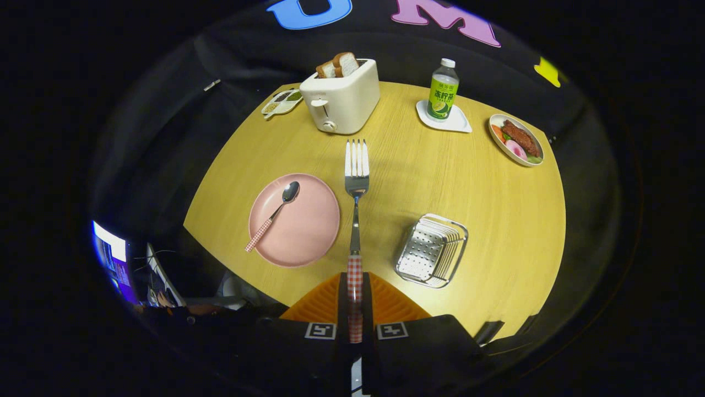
If you stretched a string from the table at column 496, row 221 straight to the toaster at column 342, row 100, how long would it be in metres? -> The segment joining the table at column 496, row 221 and the toaster at column 342, row 100 has a length of 0.404 m.
Which has more distance from the camera: the toaster at column 342, row 100 or the spot at column 410, row 133? -> Of the spot at column 410, row 133 and the toaster at column 342, row 100, the one with the larger depth is the spot at column 410, row 133.
whats closer to the camera the table at column 496, row 221 or the spot at column 487, row 101 -> Depth-wise, of the table at column 496, row 221 and the spot at column 487, row 101, the nearer is the table at column 496, row 221.
How far is the plate at column 308, row 243 from the spot at column 487, row 101 in metres? -> Measured in 3D, the distance from the plate at column 308, row 243 to the spot at column 487, row 101 is 0.753 m.
Which one is farther, camera-wise: the spot at column 318, row 96 or the spot at column 432, row 312? -> Checking the spot at column 318, row 96 against the spot at column 432, row 312, the farther from the camera turns out to be the spot at column 318, row 96.
